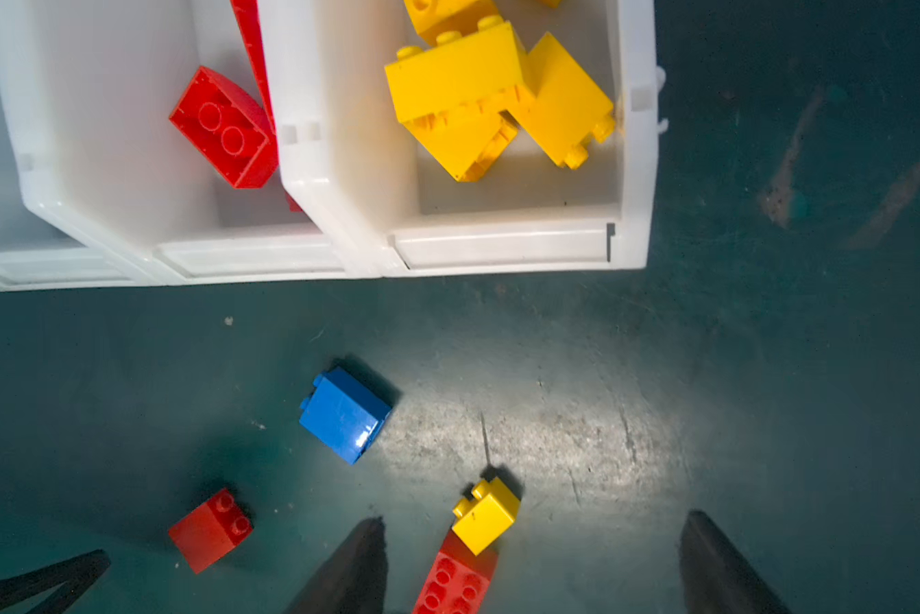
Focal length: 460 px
<question>What's your best estimate of how long the small yellow brick located at [467, 79] is?</question>
<answer>Approximately 4.9 cm.</answer>
<question>how wide would u say the small yellow brick located at [467, 79] is</question>
<answer>Approximately 3.4 cm.</answer>
<question>What would you say the width of the red oblong lego located at [225, 123] is?</question>
<answer>Approximately 3.6 cm.</answer>
<question>So how far away from us is the small yellow lego located at [485, 517] in this picture?</question>
<answer>Approximately 24.4 cm.</answer>
